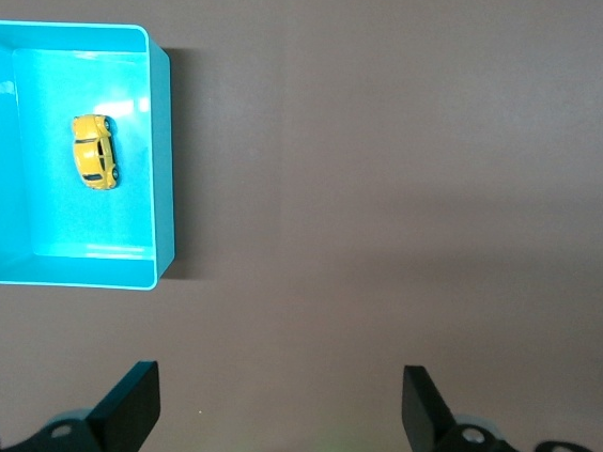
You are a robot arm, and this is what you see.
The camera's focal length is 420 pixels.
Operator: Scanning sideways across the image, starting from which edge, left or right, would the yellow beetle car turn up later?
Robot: Right
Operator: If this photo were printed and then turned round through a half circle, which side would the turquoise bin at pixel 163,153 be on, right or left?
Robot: Right
